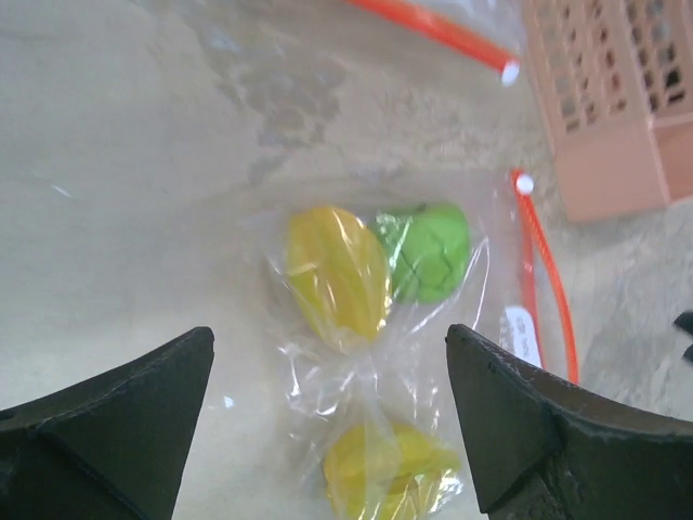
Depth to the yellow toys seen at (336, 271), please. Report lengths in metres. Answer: 0.241 metres
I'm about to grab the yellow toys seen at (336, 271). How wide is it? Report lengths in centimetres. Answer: 6.0 centimetres
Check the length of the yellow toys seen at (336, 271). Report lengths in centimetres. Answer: 8.7 centimetres
